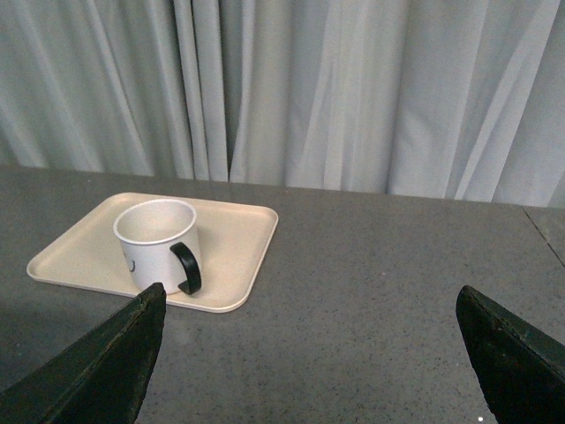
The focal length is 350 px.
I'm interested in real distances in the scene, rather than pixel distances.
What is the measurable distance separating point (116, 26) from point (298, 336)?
568 mm

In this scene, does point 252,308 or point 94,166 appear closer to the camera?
point 252,308

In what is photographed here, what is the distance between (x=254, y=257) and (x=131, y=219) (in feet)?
0.545

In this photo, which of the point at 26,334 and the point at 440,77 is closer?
the point at 26,334

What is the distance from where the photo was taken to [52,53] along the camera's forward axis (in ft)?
2.011

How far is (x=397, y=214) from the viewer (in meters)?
0.590

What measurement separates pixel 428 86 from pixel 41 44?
644 mm

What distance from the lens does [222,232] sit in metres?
0.541

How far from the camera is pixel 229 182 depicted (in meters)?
0.700

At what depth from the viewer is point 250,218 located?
0.577 meters

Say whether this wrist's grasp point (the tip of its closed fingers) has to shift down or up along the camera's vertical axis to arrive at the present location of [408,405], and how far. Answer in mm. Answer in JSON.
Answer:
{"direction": "down", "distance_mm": 146}

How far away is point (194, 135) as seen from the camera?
2.113 ft

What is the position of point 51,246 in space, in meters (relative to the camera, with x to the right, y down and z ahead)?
(-0.332, 0.044, 0.501)

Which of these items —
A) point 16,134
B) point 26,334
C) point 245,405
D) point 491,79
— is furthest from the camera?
point 16,134

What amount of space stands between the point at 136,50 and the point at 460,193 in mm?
613

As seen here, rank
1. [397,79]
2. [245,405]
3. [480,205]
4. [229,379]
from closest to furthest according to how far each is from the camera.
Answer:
1. [245,405]
2. [229,379]
3. [397,79]
4. [480,205]

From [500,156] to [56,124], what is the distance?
2.667 ft

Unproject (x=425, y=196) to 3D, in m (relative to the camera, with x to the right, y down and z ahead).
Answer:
(0.255, -0.035, 0.628)

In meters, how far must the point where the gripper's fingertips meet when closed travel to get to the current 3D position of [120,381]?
0.051

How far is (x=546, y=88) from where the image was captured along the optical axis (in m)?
0.485

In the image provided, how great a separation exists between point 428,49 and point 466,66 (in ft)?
0.183

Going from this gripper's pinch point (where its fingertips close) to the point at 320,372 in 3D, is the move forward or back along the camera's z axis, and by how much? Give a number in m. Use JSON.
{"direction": "forward", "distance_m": 0.238}

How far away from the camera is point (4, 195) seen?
661 mm

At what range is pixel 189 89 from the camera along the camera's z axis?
596 millimetres

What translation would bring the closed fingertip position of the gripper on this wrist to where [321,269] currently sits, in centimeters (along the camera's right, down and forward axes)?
(4.4, 4.9, 36.7)

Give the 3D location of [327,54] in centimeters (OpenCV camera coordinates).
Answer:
(6.5, -23.3, 50.3)
